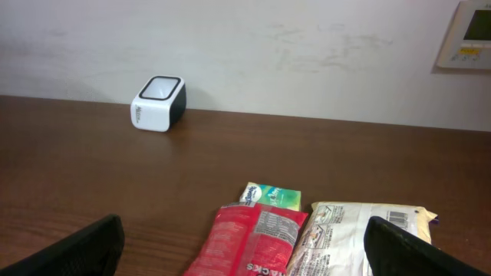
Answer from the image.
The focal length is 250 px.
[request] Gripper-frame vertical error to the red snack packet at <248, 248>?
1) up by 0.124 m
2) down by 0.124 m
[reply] 2
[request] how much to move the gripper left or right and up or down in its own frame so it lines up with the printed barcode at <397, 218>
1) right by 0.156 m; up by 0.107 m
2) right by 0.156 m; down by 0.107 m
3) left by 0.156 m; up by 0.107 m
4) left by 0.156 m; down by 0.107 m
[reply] 2
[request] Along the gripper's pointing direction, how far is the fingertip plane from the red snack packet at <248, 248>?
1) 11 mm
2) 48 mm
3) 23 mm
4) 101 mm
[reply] 4
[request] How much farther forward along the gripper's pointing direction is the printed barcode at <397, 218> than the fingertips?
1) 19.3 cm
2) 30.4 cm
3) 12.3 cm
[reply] 3
